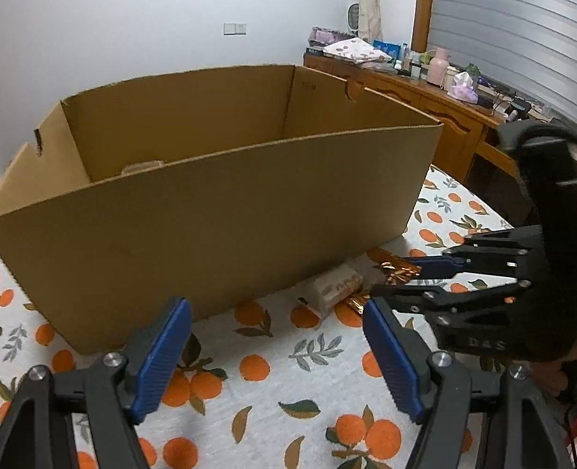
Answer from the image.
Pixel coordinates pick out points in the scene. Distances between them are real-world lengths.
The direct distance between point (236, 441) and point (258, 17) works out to 89.6 inches.
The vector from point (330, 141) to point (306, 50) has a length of 91.9 inches.
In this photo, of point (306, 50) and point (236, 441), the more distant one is point (306, 50).
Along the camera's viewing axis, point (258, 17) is 64.7 inches out.
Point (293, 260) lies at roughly 7.8 inches from the camera.
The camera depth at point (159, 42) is 56.9 inches.
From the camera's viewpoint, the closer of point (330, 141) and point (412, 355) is point (412, 355).
